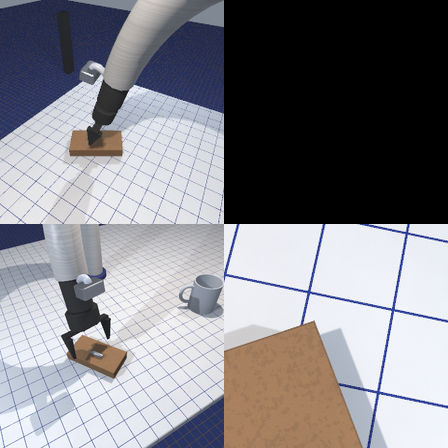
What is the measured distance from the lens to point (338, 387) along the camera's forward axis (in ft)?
0.600

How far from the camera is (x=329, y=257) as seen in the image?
8.86 inches

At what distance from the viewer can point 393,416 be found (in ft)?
0.676

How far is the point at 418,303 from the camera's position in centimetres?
22.2

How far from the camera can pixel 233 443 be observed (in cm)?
17.4

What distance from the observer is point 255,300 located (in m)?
0.216
